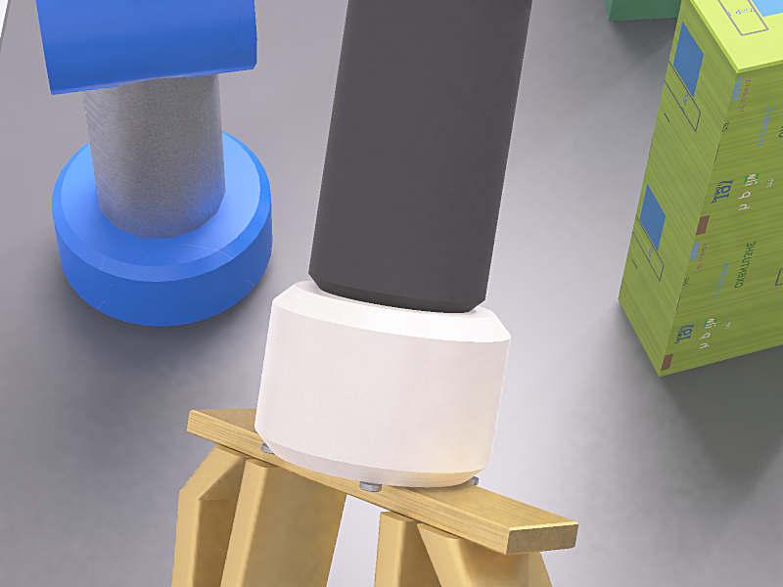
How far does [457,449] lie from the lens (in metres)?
0.39

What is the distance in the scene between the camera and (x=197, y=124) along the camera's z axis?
0.62 metres

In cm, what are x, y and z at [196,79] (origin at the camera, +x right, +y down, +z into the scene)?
(-6.7, -7.4, 60.5)

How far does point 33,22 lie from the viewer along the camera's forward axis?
0.78 metres

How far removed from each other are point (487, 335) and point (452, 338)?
0.038 feet

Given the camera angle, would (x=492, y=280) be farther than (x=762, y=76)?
Yes

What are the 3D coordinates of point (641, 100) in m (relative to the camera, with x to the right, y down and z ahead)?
(0.108, -0.084, 0.760)

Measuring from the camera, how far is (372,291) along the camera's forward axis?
15.16 inches

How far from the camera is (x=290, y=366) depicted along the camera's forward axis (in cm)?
38.9

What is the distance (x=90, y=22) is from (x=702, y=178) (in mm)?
207

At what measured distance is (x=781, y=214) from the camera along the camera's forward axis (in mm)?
610

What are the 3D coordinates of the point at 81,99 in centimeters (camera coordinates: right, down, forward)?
(-13.2, -8.3, 75.0)

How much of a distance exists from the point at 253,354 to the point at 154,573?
0.327ft

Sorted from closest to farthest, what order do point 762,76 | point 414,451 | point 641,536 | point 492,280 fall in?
point 414,451 → point 762,76 → point 641,536 → point 492,280

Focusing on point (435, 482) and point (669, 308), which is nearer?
point (435, 482)

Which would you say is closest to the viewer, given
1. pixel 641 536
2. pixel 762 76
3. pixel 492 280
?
pixel 762 76

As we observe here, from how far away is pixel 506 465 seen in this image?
64.0 cm

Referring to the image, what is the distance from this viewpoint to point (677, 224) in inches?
24.20

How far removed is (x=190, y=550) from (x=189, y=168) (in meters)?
0.23

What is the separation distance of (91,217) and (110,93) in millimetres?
75

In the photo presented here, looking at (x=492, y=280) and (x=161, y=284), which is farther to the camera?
(x=492, y=280)

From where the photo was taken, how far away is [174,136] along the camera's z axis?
0.62 metres

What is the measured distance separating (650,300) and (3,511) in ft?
0.81
